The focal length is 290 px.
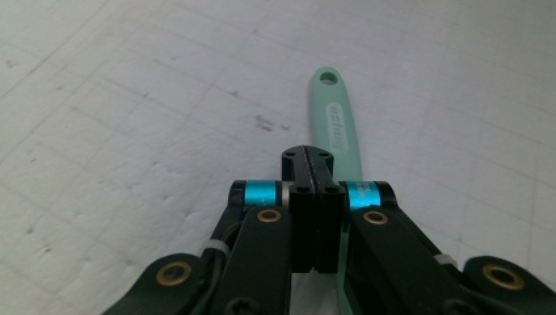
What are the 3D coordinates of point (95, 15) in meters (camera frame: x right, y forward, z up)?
(-0.098, 0.151, 0.076)

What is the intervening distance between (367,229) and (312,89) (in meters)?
0.081

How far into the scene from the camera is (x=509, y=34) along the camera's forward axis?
15.4 cm

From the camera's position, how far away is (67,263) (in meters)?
0.098

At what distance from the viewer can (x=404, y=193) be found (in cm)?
11.2

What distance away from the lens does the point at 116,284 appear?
0.095 metres

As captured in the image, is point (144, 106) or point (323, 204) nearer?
point (323, 204)

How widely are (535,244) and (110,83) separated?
0.188m

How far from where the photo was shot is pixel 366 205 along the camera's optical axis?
75 millimetres

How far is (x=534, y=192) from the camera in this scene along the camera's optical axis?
0.374 feet

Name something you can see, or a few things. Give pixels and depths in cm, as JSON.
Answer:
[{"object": "mint-green handle", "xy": [335, 116], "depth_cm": 12.0}]

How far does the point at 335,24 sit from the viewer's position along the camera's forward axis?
0.502 feet

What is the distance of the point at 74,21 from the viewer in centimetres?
14.9

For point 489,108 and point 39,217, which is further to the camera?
point 489,108

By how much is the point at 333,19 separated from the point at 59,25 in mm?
144

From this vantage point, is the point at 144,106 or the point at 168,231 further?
the point at 144,106

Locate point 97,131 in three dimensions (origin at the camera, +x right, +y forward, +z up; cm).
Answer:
(-7.7, 12.0, 1.1)

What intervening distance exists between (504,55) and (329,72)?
95mm
